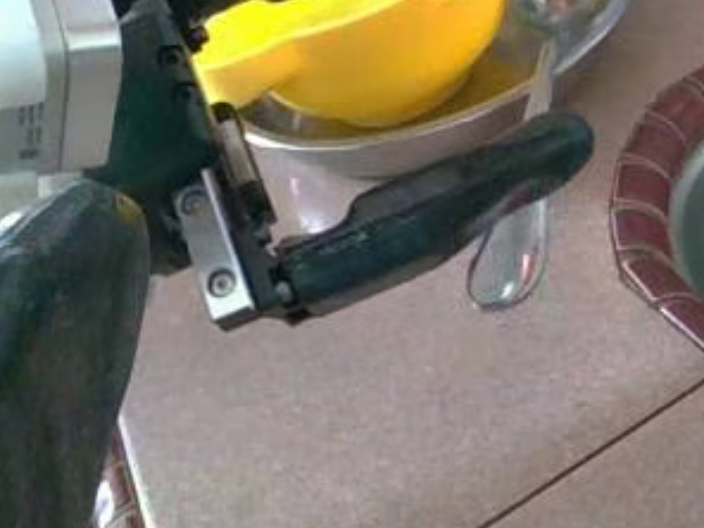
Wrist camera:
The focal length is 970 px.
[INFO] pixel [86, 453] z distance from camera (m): 0.08
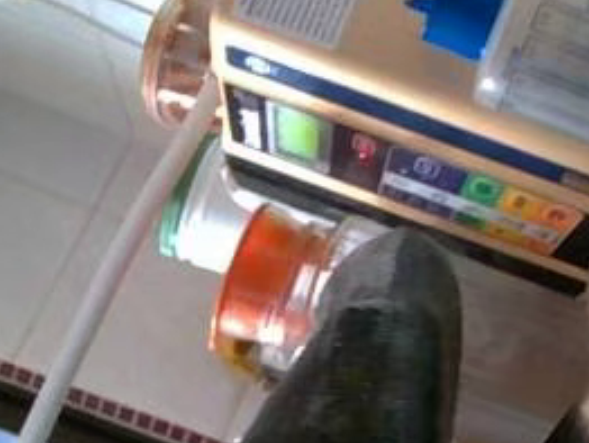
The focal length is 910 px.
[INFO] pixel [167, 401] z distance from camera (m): 1.00
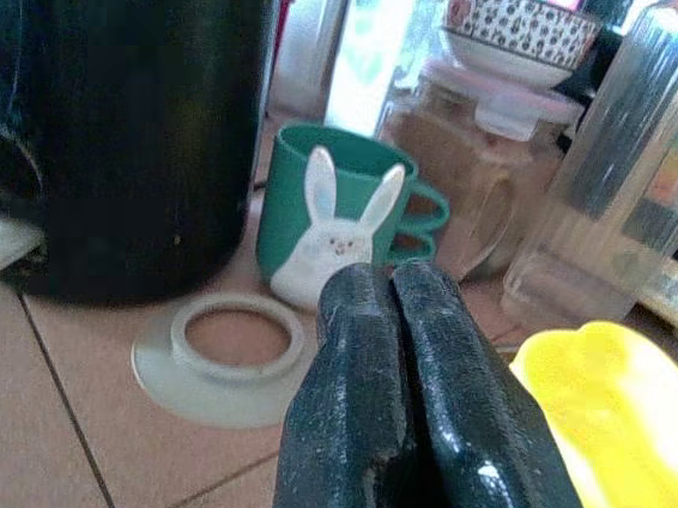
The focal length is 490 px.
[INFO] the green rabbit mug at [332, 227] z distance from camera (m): 0.25
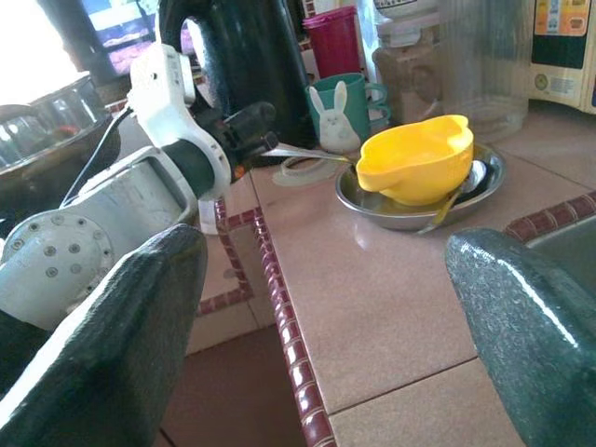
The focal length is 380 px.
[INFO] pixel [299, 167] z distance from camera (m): 0.54
